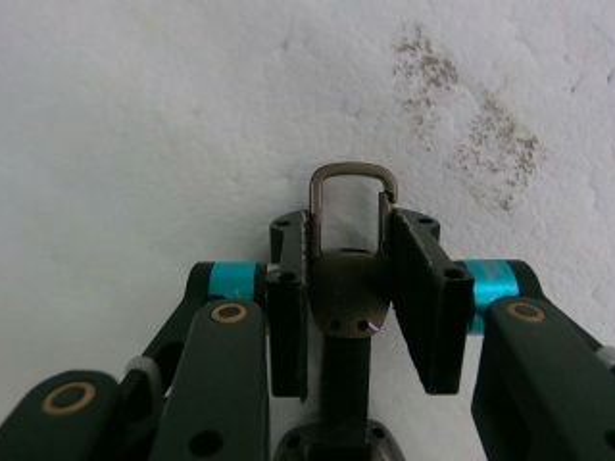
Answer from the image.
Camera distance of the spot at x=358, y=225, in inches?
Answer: 3.7
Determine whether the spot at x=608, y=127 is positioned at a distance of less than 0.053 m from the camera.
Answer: No.
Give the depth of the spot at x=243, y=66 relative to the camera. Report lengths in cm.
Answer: 10.5
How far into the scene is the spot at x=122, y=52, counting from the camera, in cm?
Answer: 10.3
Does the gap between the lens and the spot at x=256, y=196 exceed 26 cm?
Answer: No.
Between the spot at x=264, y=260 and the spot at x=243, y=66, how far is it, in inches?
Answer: 2.0
